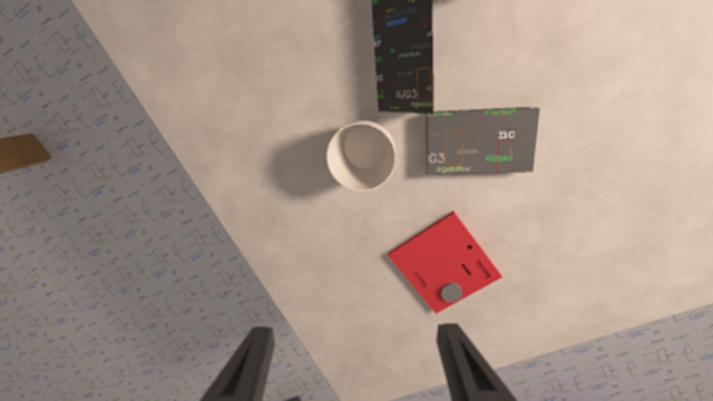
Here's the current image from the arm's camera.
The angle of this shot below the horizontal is 69°.
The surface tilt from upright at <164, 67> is 90°.
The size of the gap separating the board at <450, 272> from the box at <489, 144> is 5.5cm.
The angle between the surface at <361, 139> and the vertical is 90°.
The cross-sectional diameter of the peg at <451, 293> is 2.8cm.
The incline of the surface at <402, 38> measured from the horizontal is 49°.
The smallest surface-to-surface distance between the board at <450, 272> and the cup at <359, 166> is 10.3cm.
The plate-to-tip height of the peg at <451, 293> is 0.6cm.
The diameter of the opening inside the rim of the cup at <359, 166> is 7.4cm.
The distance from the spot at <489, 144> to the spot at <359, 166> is 15.8cm.
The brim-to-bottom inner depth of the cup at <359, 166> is 5.9cm.
